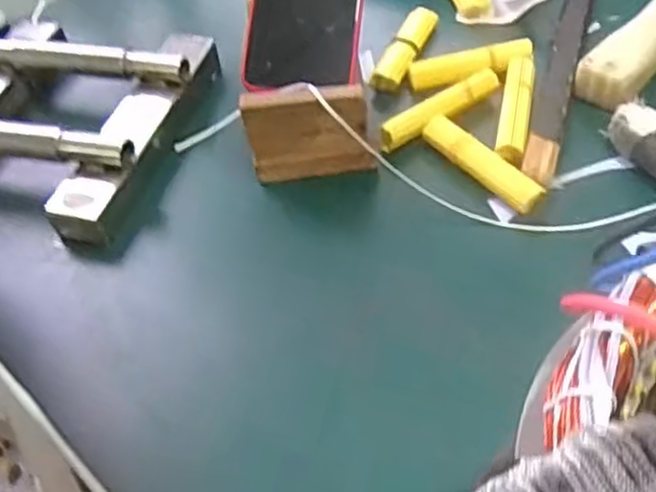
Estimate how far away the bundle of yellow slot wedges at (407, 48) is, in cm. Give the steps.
Edges: (430, 9), (377, 90)
Actual size ≈ 7.8 cm
Size in pixels = √((430 − 377)² + (90 − 9)²) = 97 px
Focal length ≈ 720 px
Depth = focal length × actual size / size in pixels = 720 × 7.8 / 97 = 57.9 cm
